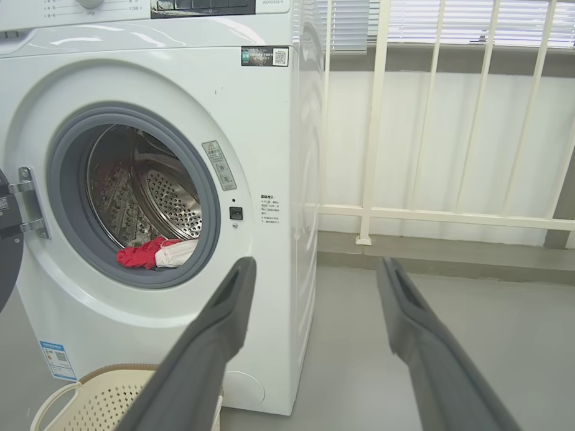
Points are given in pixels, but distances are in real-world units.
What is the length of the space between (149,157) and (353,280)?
0.822 metres

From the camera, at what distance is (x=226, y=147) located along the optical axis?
47.9 cm

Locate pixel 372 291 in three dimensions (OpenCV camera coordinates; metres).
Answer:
(0.307, 0.275, 1.090)

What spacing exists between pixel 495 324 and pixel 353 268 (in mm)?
538

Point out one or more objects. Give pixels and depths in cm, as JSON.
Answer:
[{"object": "cream railing", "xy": [475, 119], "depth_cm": 113.5}, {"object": "white washing machine", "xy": [275, 149], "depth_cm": 44.9}, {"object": "cream basket", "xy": [89, 397], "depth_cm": 58.4}, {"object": "low step", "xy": [468, 261], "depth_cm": 118.9}]

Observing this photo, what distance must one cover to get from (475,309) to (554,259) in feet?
1.723

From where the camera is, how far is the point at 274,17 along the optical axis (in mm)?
398

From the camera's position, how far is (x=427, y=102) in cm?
114.0

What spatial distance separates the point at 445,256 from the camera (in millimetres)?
1227

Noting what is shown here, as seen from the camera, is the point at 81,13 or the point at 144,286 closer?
the point at 81,13

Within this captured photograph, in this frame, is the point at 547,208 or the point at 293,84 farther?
the point at 547,208

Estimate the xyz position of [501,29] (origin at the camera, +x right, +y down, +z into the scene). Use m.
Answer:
(0.789, -0.689, 1.043)

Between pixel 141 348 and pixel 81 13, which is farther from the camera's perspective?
pixel 141 348

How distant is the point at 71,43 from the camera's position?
1.522ft

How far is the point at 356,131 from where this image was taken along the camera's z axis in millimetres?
1237

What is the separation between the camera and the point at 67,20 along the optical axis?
1.503ft

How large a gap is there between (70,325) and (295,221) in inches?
21.07

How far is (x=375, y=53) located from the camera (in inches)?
41.33
